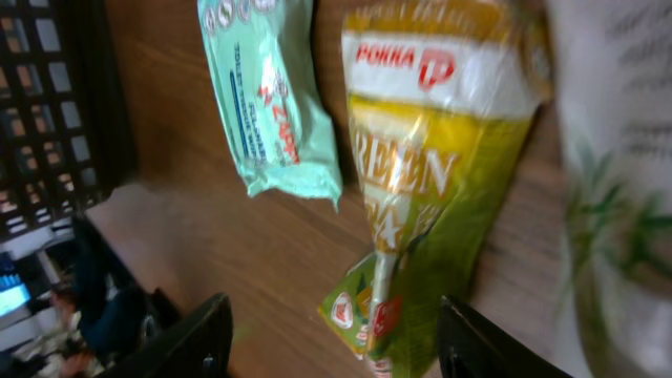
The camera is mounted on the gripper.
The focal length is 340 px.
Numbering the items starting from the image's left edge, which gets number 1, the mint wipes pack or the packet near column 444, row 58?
the mint wipes pack

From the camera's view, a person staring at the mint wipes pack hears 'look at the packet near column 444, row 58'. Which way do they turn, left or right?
right

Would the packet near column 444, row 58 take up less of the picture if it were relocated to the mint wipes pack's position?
yes

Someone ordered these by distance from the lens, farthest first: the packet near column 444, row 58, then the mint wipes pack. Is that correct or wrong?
wrong

